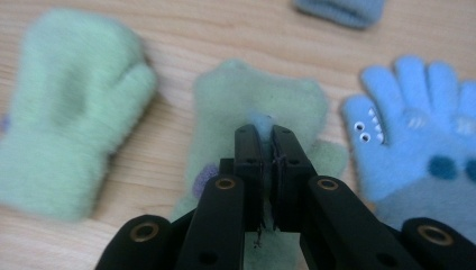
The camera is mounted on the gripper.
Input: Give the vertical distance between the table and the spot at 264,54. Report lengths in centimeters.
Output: 0.0 cm
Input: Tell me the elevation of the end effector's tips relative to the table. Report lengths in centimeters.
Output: 2.8 cm
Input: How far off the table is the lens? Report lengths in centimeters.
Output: 13.7 cm
